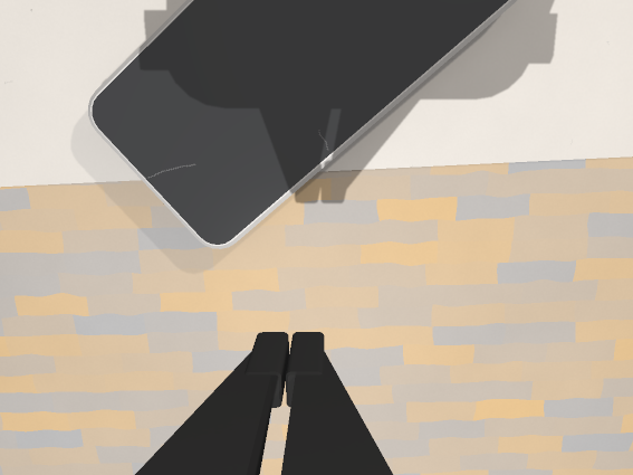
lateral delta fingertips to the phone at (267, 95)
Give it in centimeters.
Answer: left 1.1
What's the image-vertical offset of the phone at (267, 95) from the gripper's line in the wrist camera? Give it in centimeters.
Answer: up 6.4
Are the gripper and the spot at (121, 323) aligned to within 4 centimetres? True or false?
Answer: false
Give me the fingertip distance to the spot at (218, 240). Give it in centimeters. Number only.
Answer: 7.3
